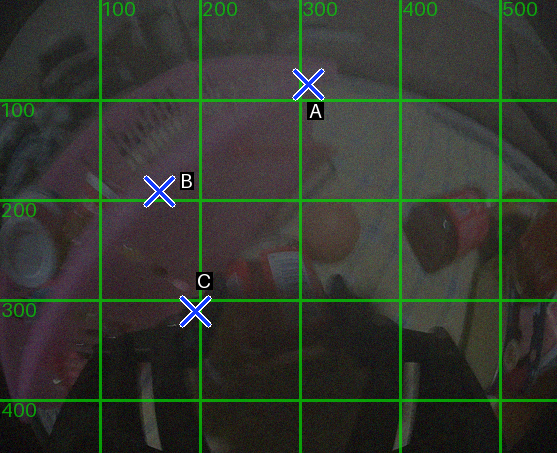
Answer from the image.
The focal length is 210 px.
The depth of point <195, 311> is 8 cm.
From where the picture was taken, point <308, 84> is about 11 cm away.
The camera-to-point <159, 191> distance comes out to 7 cm.
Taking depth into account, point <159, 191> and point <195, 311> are 5 cm apart.
